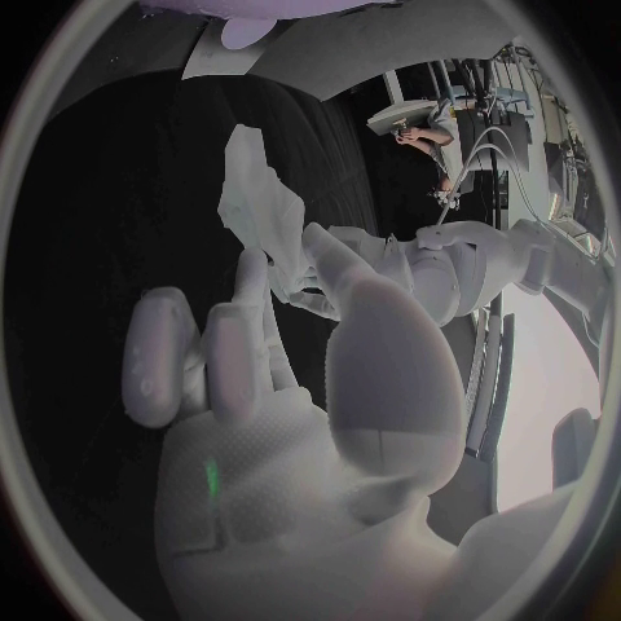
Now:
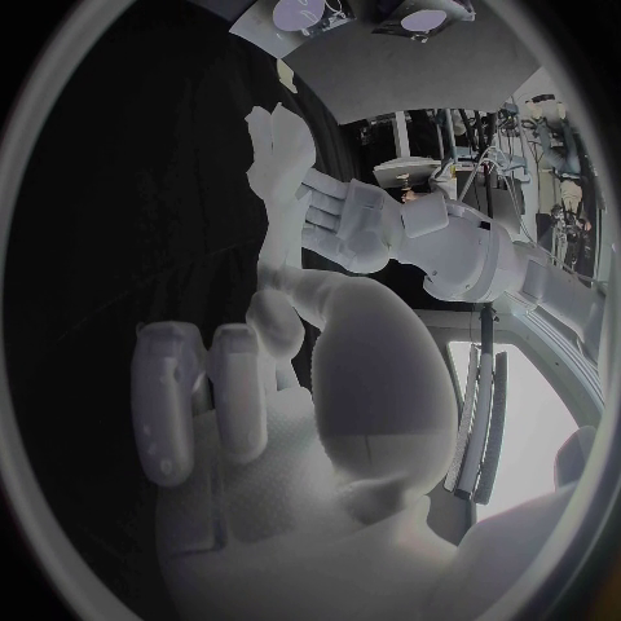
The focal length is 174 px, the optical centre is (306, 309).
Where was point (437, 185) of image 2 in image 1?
[437, 125]
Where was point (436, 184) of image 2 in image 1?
[436, 124]
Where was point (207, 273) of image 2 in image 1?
[226, 293]
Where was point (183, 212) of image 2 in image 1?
[190, 249]
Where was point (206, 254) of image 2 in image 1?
[221, 276]
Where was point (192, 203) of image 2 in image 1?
[196, 237]
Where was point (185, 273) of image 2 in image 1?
[207, 302]
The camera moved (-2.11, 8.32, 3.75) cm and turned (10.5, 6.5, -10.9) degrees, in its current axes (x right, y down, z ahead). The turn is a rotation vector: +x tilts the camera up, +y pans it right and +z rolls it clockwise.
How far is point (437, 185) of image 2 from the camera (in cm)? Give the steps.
Same point in image 1: (437, 125)
Lens distortion: too large to triangulate
Depth ≈ 118.5 cm
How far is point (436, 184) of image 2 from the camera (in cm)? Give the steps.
Same point in image 1: (436, 124)
Lens distortion: too large to triangulate
Depth ≈ 119.4 cm
